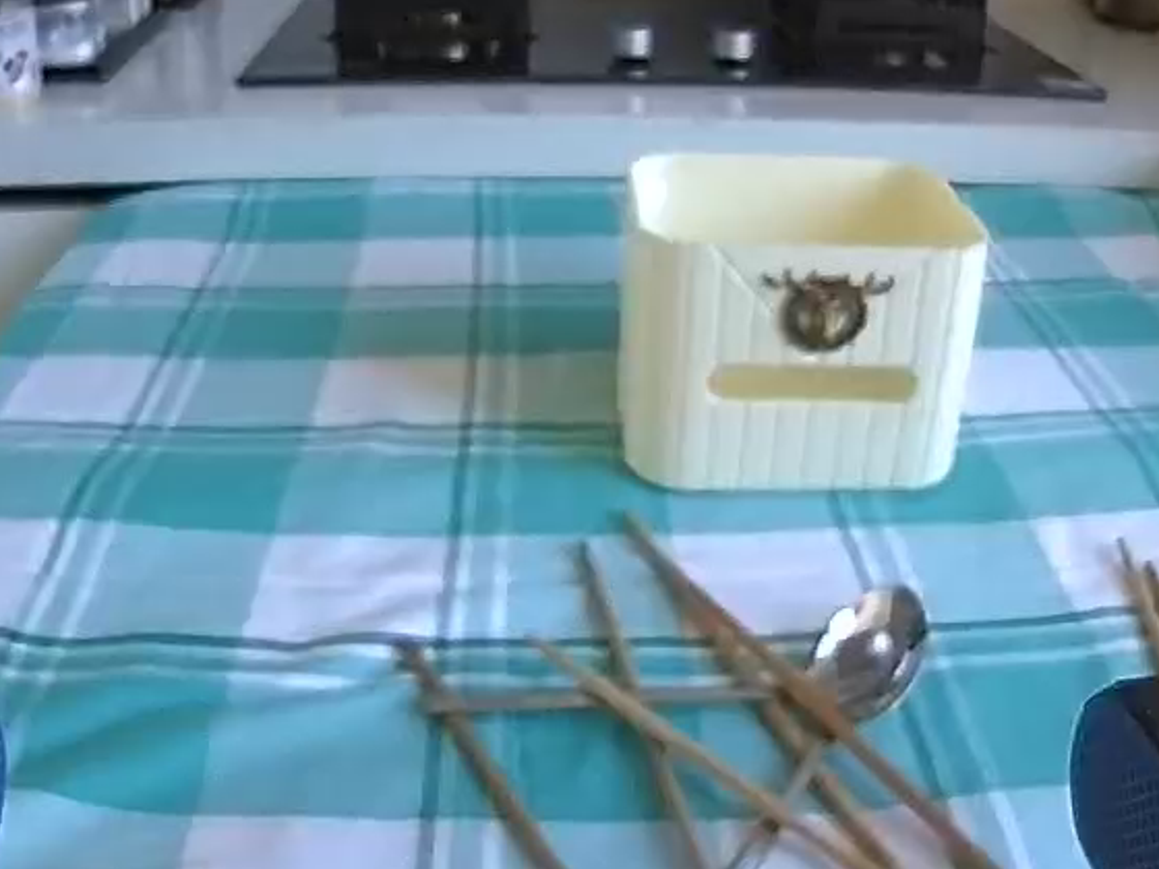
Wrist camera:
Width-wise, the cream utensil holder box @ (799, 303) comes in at 16cm.
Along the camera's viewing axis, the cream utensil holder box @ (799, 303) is 54cm out.
